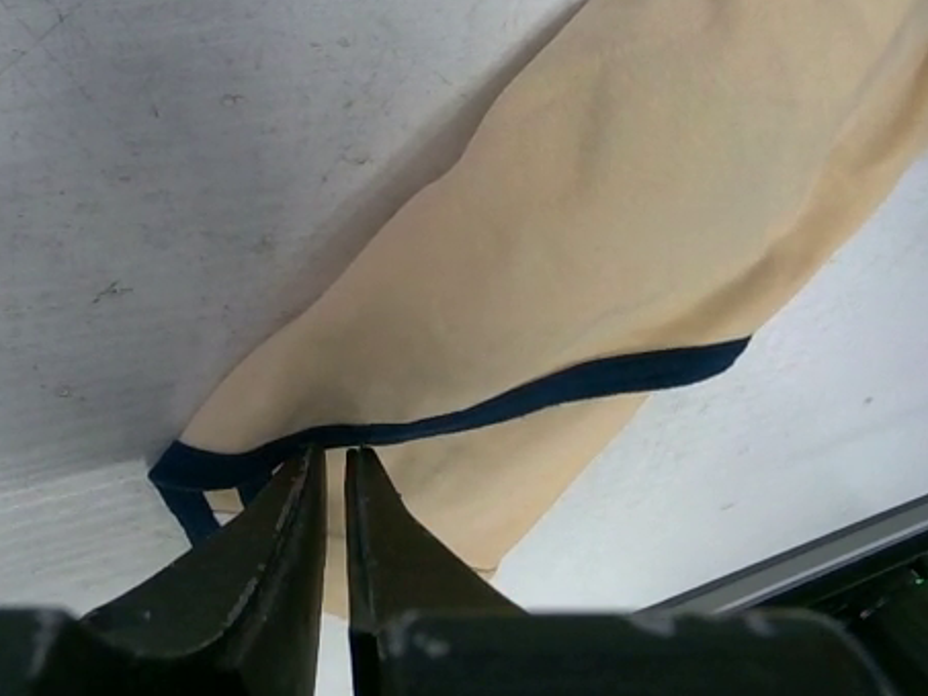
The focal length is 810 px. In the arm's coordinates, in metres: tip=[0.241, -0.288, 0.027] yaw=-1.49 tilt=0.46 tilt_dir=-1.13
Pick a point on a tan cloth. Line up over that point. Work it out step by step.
Tan cloth: at (810, 19)
Where the gripper would land: (317, 420)
Error right in the picture ≈ 0.095 m
Error up in the picture ≈ 0.065 m
Picture right, in the arm's axes = (cos(yaw), sin(yaw)) = (cos(-1.49), sin(-1.49)) = (0.081, -0.997)
Picture up, in the arm's axes = (-sin(yaw), cos(yaw)) = (0.997, 0.081)
Move = error right * picture right + error up * picture up = 0.095 * (0.081, -0.997) + 0.065 * (0.997, 0.081) = (0.073, -0.089) m
Target = tip + move = (0.241, -0.288) + (0.073, -0.089) = (0.314, -0.377) m
Length of the move = sqrt(0.073^2 + (-0.089)^2) = 0.115 m
Lined up before moving (within 0.02 m)? 0.115 >= 0.02, so no
